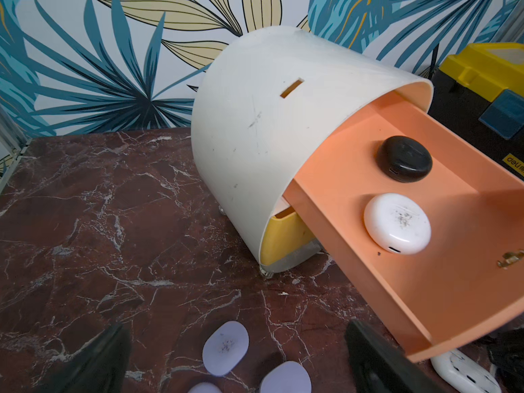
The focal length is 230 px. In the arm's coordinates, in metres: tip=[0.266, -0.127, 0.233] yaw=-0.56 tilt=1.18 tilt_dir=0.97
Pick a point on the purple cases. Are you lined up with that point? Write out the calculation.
Purple cases: at (225, 347)
Going straight down, the gripper lands at: (220, 381)
Offset right in the picture ~ 0.004 m
Offset up in the picture ~ 0.027 m
Picture right, in the arm's axes = (cos(yaw), sin(yaw)) = (cos(-0.56), sin(-0.56)) = (0.847, -0.531)
Picture up, in the arm's axes = (-sin(yaw), cos(yaw)) = (0.531, 0.847)
Move = offset right * picture right + offset up * picture up = 0.004 * (0.847, -0.531) + 0.027 * (0.531, 0.847) = (0.018, 0.021) m
Target = tip + move = (0.266, -0.127) + (0.018, 0.021) = (0.284, -0.106) m
Length of the move = sqrt(0.018**2 + 0.021**2) = 0.028 m
Lined up (within 0.02 m)? 0.028 >= 0.02, so no
